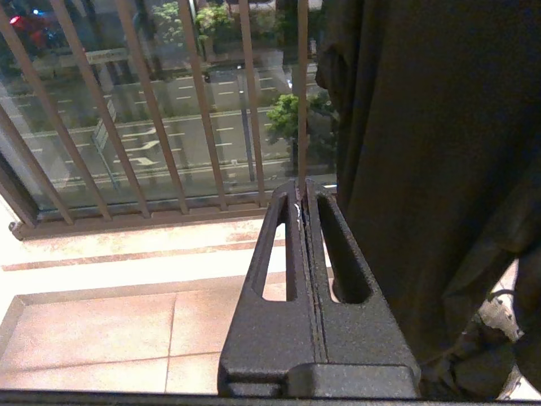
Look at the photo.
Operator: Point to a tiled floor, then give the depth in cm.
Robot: (92, 338), 120 centimetres
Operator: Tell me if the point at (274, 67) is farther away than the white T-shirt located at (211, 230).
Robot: no white T-shirt visible
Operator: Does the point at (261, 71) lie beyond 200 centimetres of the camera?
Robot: no
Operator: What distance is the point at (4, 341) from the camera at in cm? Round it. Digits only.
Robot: 120
